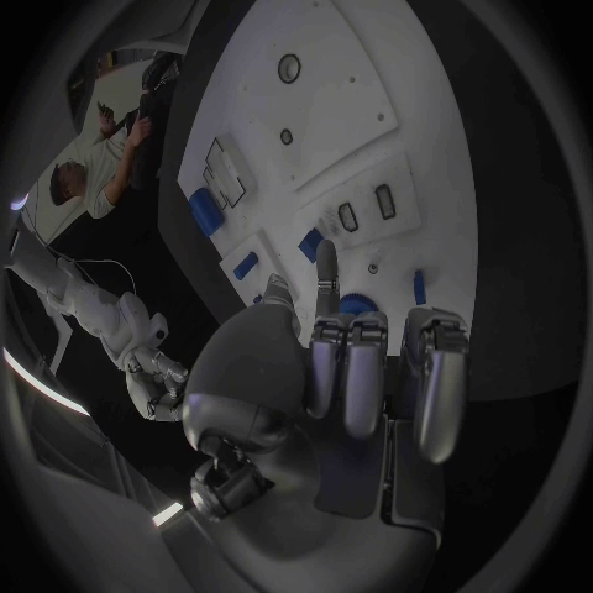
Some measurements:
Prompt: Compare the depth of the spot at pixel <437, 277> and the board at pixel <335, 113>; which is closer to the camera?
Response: the board at pixel <335, 113>

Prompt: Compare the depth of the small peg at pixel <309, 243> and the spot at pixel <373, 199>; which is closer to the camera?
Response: the spot at pixel <373, 199>

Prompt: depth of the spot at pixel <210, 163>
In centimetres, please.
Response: 17.4 cm

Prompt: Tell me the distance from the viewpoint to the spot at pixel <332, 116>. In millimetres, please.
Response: 102 mm

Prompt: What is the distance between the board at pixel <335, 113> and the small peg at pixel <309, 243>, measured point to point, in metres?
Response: 0.097 m

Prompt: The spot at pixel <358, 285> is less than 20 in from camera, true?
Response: yes

